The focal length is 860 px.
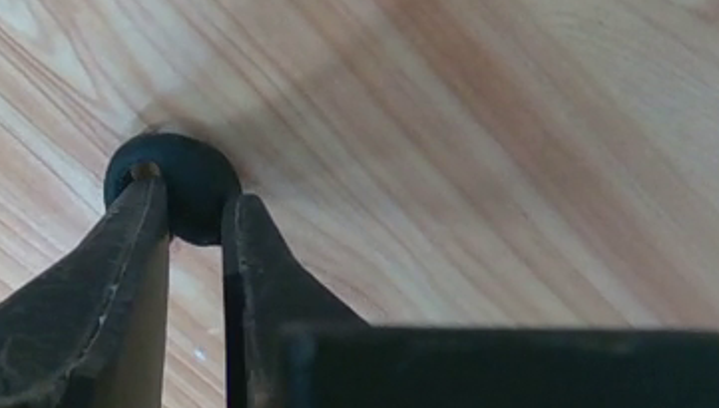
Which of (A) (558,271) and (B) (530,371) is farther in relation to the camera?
(A) (558,271)

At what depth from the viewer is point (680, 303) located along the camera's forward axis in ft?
0.524

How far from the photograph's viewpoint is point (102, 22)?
0.141m

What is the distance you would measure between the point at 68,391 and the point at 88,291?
0.033 metres

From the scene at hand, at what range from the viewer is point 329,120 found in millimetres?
147

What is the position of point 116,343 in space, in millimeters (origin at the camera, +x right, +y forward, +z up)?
(-23, 79, -13)

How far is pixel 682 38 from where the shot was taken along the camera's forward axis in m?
0.131

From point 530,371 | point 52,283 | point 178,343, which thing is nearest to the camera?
point 530,371

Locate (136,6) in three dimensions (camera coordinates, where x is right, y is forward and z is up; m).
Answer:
(-0.038, 0.138, 0.033)

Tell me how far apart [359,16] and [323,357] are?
106mm

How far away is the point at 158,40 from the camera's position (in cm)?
14.2

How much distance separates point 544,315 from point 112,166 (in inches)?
3.30

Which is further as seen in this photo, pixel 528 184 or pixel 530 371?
pixel 528 184

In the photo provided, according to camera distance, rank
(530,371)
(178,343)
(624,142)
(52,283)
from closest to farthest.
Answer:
1. (530,371)
2. (52,283)
3. (624,142)
4. (178,343)

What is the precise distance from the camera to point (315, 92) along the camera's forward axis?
5.66 inches

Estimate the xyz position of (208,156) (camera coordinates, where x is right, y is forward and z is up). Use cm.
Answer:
(-2.7, 15.2, 0.9)

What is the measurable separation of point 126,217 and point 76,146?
0.144 ft

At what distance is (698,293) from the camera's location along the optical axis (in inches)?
6.22

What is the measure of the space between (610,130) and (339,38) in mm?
45

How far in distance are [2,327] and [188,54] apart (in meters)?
0.072

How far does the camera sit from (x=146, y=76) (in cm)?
14.6

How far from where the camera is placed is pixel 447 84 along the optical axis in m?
0.140
